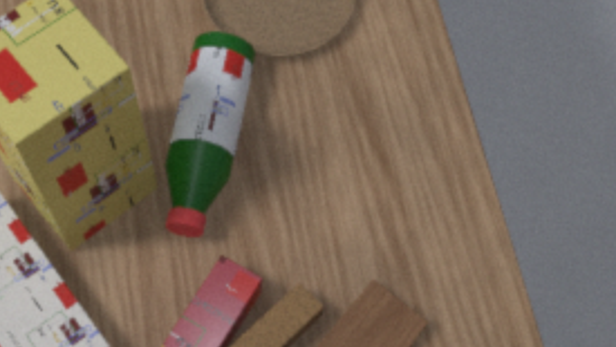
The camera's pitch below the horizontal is 67 deg.
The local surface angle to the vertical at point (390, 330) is 90 deg.
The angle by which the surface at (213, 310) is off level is 0 deg.
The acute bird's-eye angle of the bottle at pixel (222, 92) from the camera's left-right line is 81 deg.
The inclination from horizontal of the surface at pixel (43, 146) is 90 deg.
